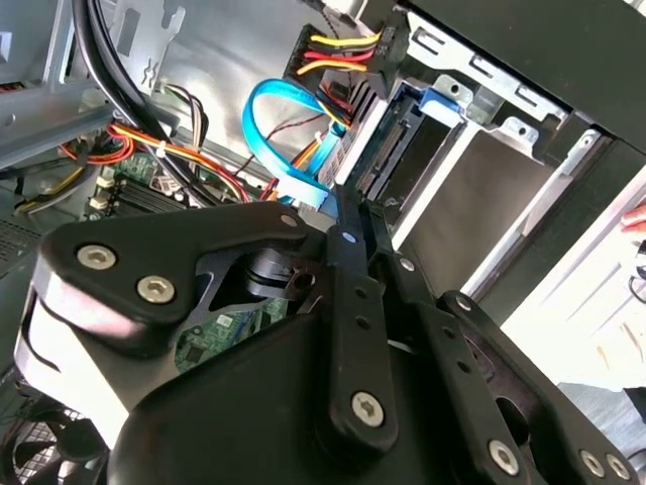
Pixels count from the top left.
Q: For this photo, is the disk at (x=396, y=152) or pixel (x=574, y=60) closer to the camera?
A. pixel (x=574, y=60)
B. the disk at (x=396, y=152)
A: A
Q: Estimate the depth separation of pixel (x=153, y=127) relative to pixel (x=538, y=101).
A. 73 millimetres
B. 125 millimetres
A: A
Q: Depth to pixel (x=102, y=198), please.
A. 314 millimetres
B. 637 millimetres
A: A
Q: Is it more than 100 millimetres from the camera to pixel (x=182, y=159)?
A. No
B. Yes
A: B
Q: Which lies at the greater depth: pixel (x=353, y=305) or pixel (x=632, y=113)?
A. pixel (x=353, y=305)
B. pixel (x=632, y=113)
A: B
Q: Not the pixel distance, the real one: how far is the disk at (x=396, y=152) from pixel (x=353, y=305)?
A. 110 millimetres
B. 240 millimetres
A: A
Q: Not the pixel distance, the real one: how far is pixel (x=102, y=198) from pixel (x=632, y=113)?
A. 336 millimetres
B. 711 millimetres
A: A
